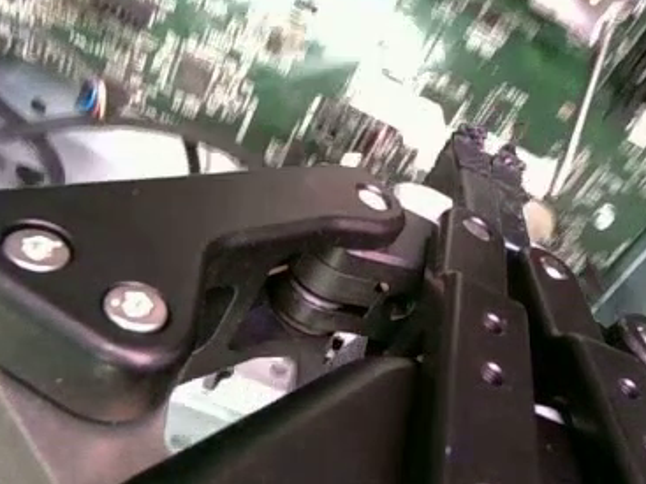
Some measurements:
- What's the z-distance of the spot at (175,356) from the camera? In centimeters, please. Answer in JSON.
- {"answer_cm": 7.2}
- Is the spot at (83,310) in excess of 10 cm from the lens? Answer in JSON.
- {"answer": false}
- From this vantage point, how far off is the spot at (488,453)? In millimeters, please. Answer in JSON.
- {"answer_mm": 69}
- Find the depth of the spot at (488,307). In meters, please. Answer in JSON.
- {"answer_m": 0.095}
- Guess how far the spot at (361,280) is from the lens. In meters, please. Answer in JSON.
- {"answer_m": 0.110}
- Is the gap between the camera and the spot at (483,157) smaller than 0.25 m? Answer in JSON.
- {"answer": true}
